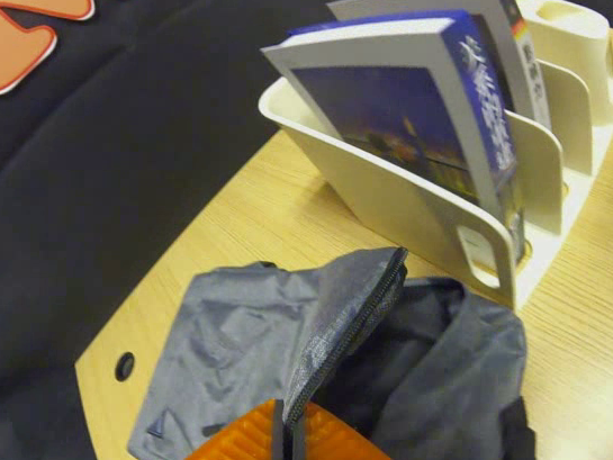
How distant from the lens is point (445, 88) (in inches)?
6.03

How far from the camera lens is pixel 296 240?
0.461 meters

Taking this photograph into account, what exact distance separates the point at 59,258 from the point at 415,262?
0.512m

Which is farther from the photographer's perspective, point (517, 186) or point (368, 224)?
point (368, 224)

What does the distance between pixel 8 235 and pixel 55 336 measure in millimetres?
247

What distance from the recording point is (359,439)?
9.7 centimetres

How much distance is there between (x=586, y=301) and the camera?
237 mm

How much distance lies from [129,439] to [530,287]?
48.1 cm

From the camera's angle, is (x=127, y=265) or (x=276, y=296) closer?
(x=276, y=296)

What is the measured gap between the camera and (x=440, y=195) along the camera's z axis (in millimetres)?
194

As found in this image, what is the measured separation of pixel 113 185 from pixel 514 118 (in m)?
0.514

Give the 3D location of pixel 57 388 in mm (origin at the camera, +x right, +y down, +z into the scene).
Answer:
(-509, 363, 540)

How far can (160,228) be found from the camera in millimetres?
573

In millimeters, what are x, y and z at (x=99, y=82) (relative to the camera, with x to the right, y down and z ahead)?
(-278, -240, 399)

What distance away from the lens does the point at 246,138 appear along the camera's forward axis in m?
0.605

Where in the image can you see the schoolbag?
[350,352]

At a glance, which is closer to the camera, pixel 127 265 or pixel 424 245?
pixel 424 245

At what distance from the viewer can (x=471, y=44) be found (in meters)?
0.133
